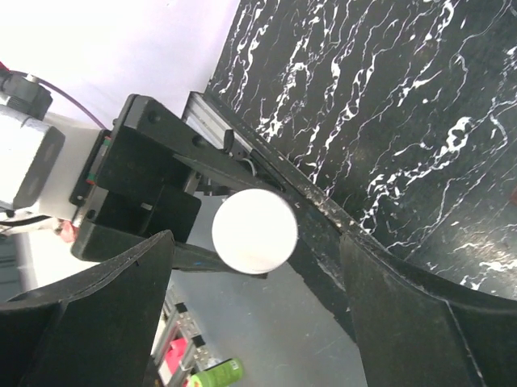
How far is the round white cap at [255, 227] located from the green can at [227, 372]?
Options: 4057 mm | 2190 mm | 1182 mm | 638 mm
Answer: 638 mm
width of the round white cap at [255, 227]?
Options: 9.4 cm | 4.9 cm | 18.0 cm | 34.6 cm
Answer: 4.9 cm
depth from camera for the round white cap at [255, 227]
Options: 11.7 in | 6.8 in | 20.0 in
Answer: 6.8 in
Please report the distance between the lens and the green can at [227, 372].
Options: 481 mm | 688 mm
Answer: 688 mm
